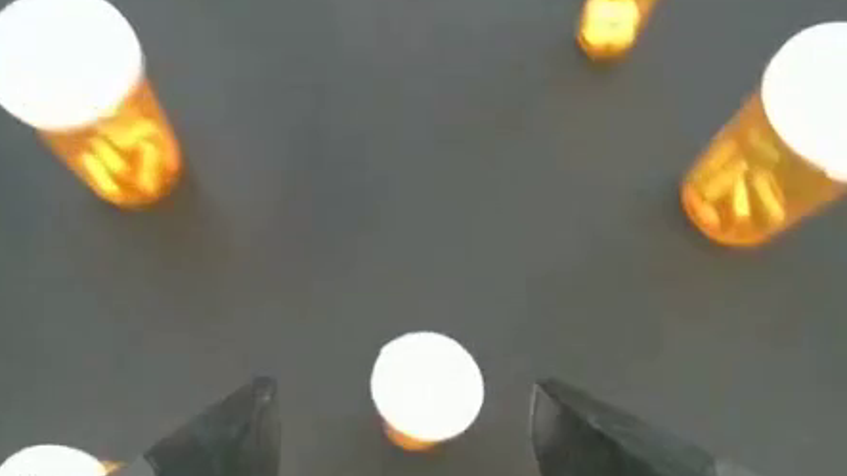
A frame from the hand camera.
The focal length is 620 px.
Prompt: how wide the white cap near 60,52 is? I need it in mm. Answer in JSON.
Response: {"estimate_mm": 47}

